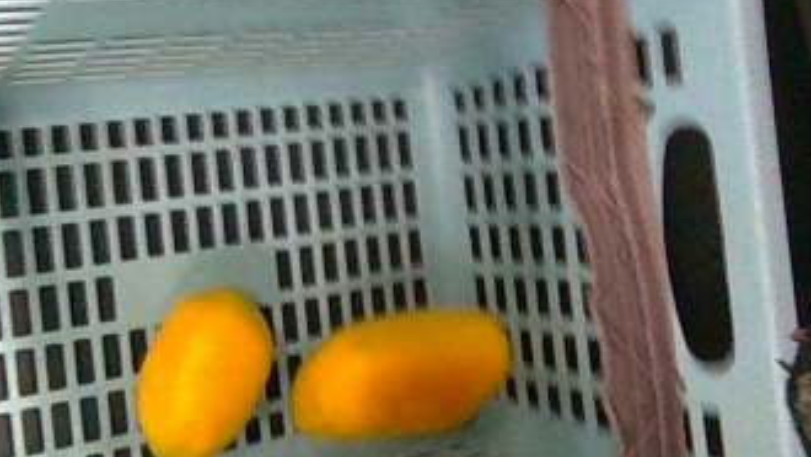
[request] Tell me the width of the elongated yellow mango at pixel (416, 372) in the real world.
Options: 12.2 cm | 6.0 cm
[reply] 6.0 cm
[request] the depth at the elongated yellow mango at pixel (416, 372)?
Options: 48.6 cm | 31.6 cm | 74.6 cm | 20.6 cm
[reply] 48.6 cm
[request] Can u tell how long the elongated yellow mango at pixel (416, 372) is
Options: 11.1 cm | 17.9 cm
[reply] 11.1 cm
